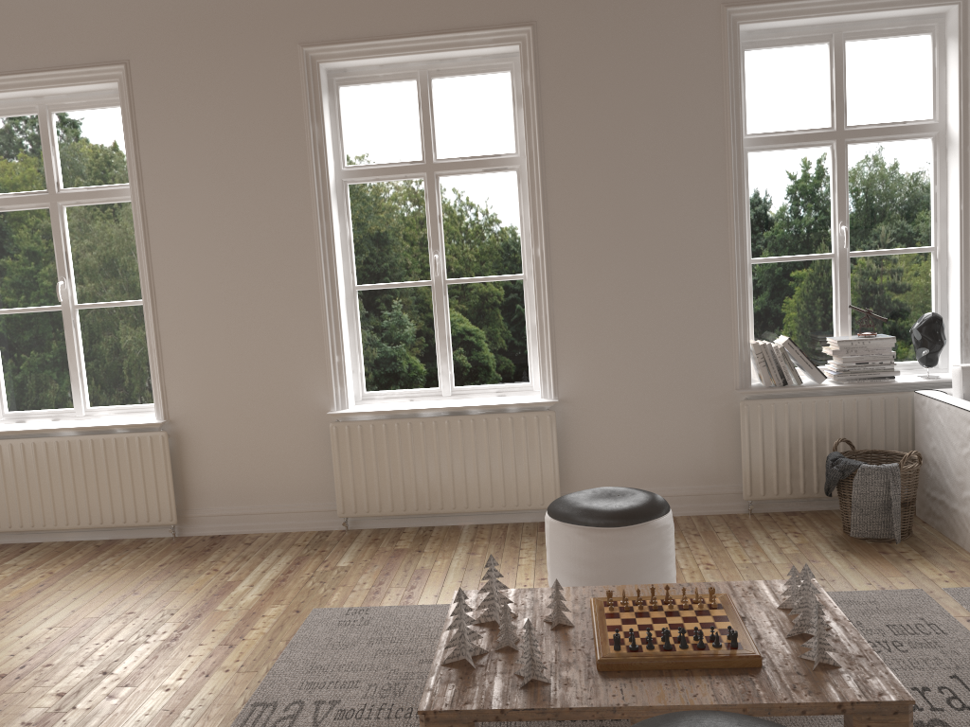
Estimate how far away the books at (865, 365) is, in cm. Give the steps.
Edges: (837, 366), (896, 364)
True size: about 30.9 cm
Apparent size = sqrt((896 - 837)^2 + (366 - 364)^2) = 59 px
Focal length: about 840 px
Distance from the camera = focal length * true size / apparent size = 840 * 30.9 / 59 = 439.9 cm
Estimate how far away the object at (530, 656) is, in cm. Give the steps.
Edges: (527, 618), (546, 683)
True size: about 17.8 cm
Apparent size = sqrt((546 - 527)^2 + (683 - 618)^2) = 68 px
Distance from the camera = focal length * true size / apparent size = 840 * 17.8 / 68 = 219.9 cm
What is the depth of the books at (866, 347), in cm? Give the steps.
Edges: (827, 344), (893, 345)
True size: about 34.3 cm
Apparent size = sqrt((893 - 827)^2 + (345 - 344)^2) = 66 px
Distance from the camera = focal length * true size / apparent size = 840 * 34.3 / 66 = 436.5 cm
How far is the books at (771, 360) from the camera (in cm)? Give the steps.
Edges: (764, 340), (780, 386)
True size: about 25.6 cm
Apparent size = sqrt((780 - 764)^2 + (386 - 340)^2) = 49 px
Distance from the camera = focal length * true size / apparent size = 840 * 25.6 / 49 = 438.9 cm
